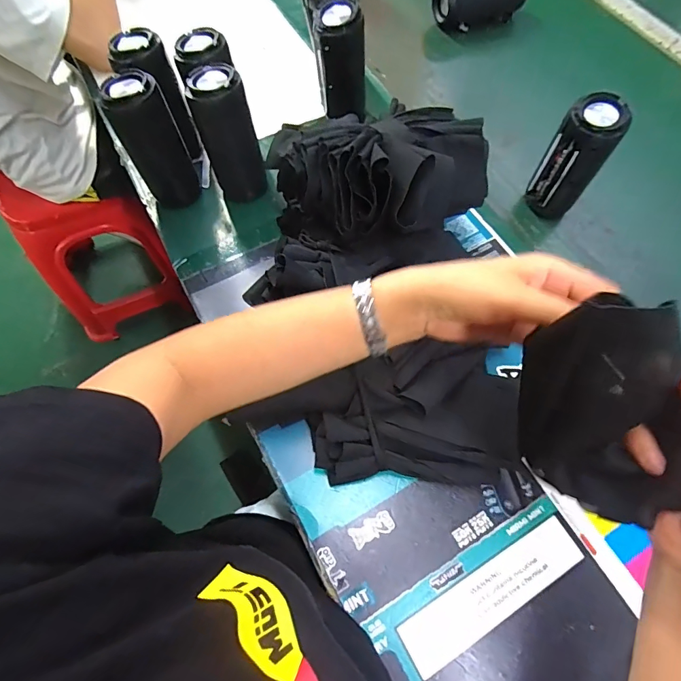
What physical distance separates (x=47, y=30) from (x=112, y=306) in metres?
0.69

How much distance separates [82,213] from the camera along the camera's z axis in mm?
877

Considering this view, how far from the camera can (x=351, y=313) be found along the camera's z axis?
313 millimetres

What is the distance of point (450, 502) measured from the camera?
405 millimetres

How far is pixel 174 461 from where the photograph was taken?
101.0cm

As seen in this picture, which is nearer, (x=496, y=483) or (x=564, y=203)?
(x=496, y=483)

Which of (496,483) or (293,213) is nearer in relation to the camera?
(496,483)

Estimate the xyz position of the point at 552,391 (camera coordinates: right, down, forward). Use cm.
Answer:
(13.2, 3.2, 25.9)

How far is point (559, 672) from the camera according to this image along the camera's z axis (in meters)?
0.35

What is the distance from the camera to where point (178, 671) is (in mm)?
172

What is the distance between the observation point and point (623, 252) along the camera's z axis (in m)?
0.55

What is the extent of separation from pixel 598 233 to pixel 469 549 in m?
0.44

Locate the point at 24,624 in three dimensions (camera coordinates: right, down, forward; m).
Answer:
(-0.110, 0.099, 0.144)

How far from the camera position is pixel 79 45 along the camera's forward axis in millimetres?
574

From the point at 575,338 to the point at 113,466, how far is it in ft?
0.81

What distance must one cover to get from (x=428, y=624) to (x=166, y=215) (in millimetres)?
528

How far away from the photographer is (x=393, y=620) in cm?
36.0

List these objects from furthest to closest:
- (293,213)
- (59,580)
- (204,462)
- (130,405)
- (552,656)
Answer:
(204,462) > (293,213) > (552,656) > (130,405) > (59,580)

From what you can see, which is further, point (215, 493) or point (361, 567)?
point (215, 493)

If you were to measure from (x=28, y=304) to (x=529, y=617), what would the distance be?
1403mm

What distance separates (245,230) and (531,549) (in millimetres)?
509

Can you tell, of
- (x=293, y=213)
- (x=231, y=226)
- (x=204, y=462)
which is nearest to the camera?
(x=293, y=213)

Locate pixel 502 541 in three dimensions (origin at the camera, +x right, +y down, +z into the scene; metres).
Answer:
(0.152, 0.188, 0.390)
